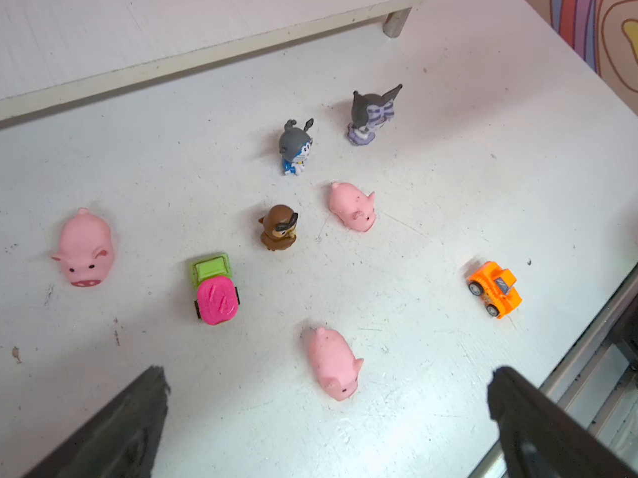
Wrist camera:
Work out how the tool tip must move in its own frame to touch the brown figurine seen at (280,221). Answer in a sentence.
It's 1.4 inches to the left, 1.6 inches down and 6.1 inches forward.
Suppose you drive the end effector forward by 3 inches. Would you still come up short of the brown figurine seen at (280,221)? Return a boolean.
true
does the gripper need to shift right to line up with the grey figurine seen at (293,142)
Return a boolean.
false
